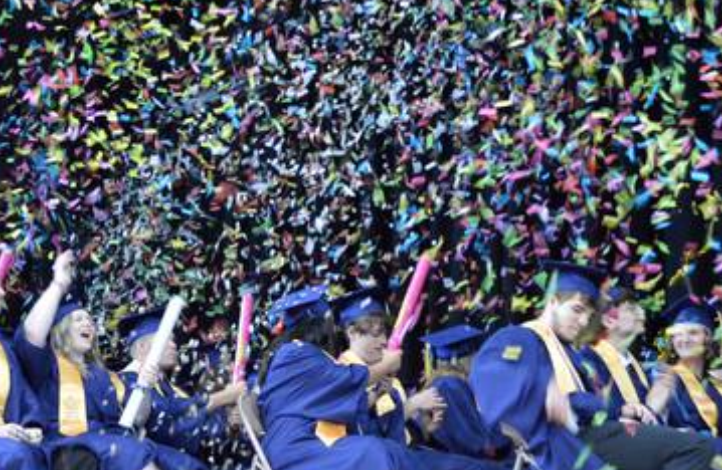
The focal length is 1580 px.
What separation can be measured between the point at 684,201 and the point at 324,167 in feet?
5.22

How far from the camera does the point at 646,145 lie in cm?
598

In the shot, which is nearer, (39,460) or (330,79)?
(39,460)

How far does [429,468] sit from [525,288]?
132 cm

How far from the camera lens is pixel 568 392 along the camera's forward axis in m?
4.80

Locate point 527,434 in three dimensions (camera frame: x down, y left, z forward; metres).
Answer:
(0.59, -0.49, 4.76)

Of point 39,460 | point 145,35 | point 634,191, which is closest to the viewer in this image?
point 39,460

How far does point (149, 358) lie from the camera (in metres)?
5.22

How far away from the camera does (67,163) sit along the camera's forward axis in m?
7.70

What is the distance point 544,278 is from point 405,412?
2.56 ft

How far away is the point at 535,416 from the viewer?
4.77 meters

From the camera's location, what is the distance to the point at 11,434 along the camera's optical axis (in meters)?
4.97

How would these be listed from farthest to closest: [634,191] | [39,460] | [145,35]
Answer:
[145,35] → [634,191] → [39,460]

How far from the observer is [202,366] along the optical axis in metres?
6.91

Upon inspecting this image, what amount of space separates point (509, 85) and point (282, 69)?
1.16 meters

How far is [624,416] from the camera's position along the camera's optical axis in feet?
15.6

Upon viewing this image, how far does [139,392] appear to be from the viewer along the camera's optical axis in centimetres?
528

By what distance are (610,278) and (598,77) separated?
78 centimetres

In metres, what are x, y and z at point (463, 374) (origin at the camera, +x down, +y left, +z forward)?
(0.52, -0.38, 6.01)

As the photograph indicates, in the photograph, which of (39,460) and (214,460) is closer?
(39,460)

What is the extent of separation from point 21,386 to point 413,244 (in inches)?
76.3

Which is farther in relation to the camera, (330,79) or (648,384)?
(330,79)

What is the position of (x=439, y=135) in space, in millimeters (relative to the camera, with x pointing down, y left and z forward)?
(-409, -321, 6508)
